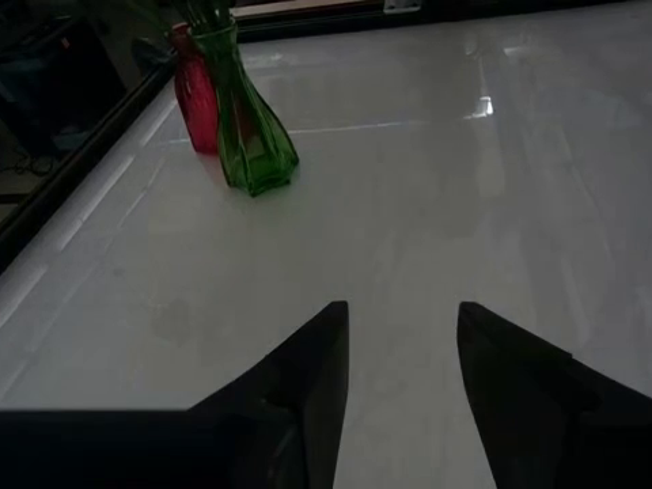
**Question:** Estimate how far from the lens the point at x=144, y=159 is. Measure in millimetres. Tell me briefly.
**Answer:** The depth of the point at x=144, y=159 is 459 mm.

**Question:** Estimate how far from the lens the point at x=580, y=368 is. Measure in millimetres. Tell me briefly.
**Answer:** The depth of the point at x=580, y=368 is 67 mm.

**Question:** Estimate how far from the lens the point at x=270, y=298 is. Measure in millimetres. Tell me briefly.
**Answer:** The depth of the point at x=270, y=298 is 296 mm.

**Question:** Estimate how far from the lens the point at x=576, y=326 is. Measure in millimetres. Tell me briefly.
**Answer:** The depth of the point at x=576, y=326 is 235 mm.

